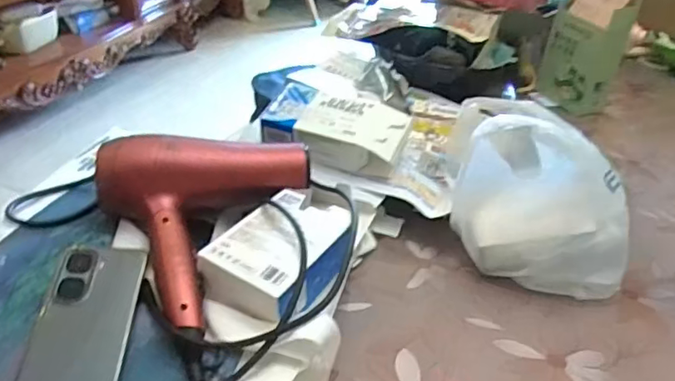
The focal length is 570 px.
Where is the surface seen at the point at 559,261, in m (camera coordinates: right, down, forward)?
(0.214, 0.068, 0.546)

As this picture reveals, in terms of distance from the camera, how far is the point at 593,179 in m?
0.544

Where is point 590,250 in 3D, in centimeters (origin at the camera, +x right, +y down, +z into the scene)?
(24.9, 5.9, 55.6)

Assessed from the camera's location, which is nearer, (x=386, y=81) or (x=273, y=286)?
(x=273, y=286)

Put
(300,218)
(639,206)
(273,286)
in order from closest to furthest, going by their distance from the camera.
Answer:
(273,286)
(300,218)
(639,206)

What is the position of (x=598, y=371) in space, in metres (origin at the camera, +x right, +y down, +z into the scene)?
(0.231, 0.160, 0.501)

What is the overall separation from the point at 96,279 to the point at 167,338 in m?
0.086

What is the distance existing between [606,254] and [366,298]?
243 mm

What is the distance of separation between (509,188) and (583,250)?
0.099 metres

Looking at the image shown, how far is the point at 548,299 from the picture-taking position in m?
0.577

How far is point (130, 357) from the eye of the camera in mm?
481

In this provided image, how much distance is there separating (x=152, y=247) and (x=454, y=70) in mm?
545

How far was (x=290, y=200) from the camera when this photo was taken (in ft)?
1.871

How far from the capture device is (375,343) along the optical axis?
0.513 meters

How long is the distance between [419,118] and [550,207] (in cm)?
30.8

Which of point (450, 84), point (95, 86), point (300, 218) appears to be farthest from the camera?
point (95, 86)

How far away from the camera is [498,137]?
51.4 cm

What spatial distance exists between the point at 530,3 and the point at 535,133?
571 mm

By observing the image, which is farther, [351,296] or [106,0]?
[106,0]

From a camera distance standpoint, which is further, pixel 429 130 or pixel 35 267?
pixel 429 130

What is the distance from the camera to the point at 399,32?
88.1 centimetres

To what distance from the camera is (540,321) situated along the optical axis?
550 mm

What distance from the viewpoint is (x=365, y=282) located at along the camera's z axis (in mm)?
583
